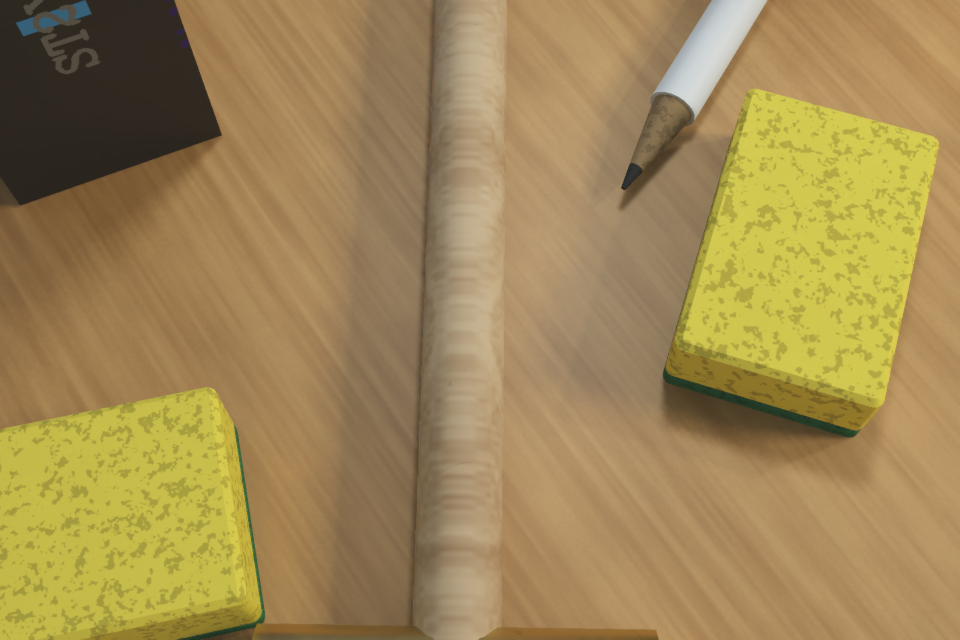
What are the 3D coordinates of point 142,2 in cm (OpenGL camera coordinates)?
(-9.6, 9.1, -36.2)

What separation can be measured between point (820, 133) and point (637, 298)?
7.7cm

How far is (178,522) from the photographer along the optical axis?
0.344 metres

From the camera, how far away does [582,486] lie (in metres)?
0.385

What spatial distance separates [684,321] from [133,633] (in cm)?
17.8

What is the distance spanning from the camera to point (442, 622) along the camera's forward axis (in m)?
0.344

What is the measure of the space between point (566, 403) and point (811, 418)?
0.075 m

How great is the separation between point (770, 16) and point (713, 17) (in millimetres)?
31

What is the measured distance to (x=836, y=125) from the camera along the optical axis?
400 millimetres

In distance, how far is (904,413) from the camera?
1.292 ft

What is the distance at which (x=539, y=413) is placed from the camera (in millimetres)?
394

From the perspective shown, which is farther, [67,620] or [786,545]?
[786,545]

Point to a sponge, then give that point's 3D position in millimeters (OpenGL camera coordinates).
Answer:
[804,264], at (97, 17, -380)

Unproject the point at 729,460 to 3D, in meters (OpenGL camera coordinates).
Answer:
(0.076, -0.043, -0.388)

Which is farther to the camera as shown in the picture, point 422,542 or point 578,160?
point 578,160

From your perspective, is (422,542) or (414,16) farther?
(414,16)

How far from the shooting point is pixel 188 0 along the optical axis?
18.00 inches

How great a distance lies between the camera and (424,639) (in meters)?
0.343
